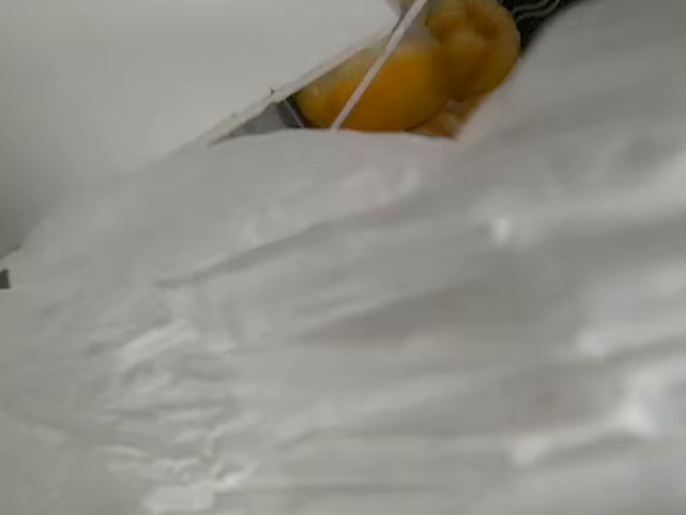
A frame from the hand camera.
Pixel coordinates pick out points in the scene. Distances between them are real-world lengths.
**Question:** Please determine how far apart point column 306, row 77 and point column 501, row 27 are. Reply in plain English.
**Answer:** Roughly 0.352 m in a straight line.

**Question:** Tell me the distance from the camera to point column 306, row 77. Reply in plain English.
**Answer:** The depth is 0.355 m.

**Question:** Where along the depth axis is point column 58, row 24, counting from the camera? Reply in plain English.
**Answer:** Point column 58, row 24 sits about 0.296 m away.

**Question:** If I'm looking through this camera, how far away is point column 161, row 33? Reply in plain English.
**Answer:** Its depth is about 0.321 m.

**Question:** Quick one: depth of point column 501, row 27? Reply in plain English.
**Answer:** 0.659 m, roughly.

**Question:** Looking at this photo, what's the depth of point column 147, row 13? Reply in plain English.
**Answer:** It's 0.322 m away.

**Question:** In the actual world, point column 161, row 33 is how far from point column 147, row 13? Reply in plain English.
**Answer:** Looks like 0.011 m.

